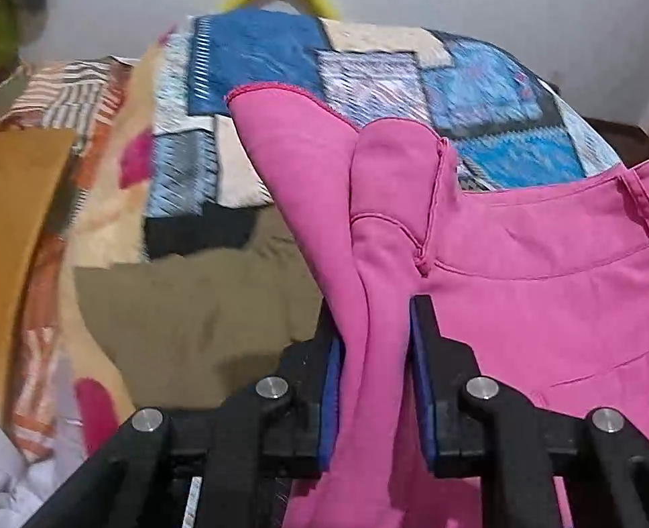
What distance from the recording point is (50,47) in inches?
44.35

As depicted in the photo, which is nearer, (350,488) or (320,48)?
(350,488)

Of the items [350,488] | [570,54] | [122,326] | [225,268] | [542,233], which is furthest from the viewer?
[570,54]

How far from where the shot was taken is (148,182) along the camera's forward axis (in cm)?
45.3

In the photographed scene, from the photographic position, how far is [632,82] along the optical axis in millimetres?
1604

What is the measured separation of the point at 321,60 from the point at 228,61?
0.147 metres

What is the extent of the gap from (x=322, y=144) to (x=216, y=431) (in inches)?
3.77

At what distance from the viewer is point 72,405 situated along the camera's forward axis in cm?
30.3

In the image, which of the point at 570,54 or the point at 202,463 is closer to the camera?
the point at 202,463

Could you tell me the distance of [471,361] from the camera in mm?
91

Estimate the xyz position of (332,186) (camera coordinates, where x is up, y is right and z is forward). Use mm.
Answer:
(24, 2, 126)

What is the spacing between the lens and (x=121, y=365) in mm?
297

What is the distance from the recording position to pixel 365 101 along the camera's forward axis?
0.591 m

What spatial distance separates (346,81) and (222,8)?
0.898 meters

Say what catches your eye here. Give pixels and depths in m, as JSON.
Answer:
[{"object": "patchwork bedspread", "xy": [484, 88], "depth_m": 0.603}]

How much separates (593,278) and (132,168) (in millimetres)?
497

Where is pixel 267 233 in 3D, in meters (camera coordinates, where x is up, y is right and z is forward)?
(0.031, -0.059, 0.423)

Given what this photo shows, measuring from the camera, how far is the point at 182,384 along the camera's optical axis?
310 mm
